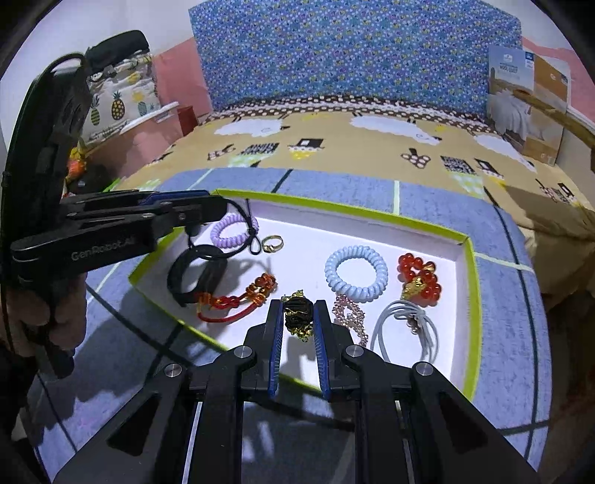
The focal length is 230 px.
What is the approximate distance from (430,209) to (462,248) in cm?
8.4

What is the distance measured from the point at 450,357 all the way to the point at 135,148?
1.184 meters

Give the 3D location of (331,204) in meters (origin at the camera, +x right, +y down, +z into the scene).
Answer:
(0.033, -0.042, 0.212)

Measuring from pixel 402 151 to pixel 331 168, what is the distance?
23.1cm

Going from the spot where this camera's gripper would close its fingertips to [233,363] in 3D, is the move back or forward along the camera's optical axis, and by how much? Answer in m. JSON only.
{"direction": "back", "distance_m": 0.057}

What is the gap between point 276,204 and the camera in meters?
0.237

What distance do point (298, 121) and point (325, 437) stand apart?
2.983ft

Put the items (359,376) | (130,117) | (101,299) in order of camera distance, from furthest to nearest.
(130,117), (101,299), (359,376)

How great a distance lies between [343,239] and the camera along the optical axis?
0.218 m

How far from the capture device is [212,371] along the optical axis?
2.63 inches

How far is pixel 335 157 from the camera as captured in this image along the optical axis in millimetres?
517

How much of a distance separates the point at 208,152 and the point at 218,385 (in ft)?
2.390

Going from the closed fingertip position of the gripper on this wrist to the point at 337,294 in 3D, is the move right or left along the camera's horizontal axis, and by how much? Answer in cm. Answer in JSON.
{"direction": "right", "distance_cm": 3.2}

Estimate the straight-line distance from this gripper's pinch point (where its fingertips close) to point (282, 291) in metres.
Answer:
0.057

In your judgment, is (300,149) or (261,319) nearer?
(261,319)

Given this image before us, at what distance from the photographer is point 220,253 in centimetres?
20.2

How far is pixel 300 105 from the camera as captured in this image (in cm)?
97.4

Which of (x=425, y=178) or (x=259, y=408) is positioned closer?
(x=259, y=408)

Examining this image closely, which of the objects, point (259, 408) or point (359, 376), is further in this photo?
point (259, 408)

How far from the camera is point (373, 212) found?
0.643ft

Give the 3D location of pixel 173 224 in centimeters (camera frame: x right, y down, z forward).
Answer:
(-7.4, -1.5, 12.3)

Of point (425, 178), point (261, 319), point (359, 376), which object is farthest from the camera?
point (425, 178)

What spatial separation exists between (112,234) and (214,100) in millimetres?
1524

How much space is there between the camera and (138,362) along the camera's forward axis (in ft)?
0.476

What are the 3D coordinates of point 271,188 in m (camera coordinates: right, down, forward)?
(-0.033, -0.083, 0.301)

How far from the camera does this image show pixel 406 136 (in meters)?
0.619

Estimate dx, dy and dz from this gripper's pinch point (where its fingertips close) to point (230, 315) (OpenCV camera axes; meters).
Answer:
(-0.053, 0.015, 0.043)
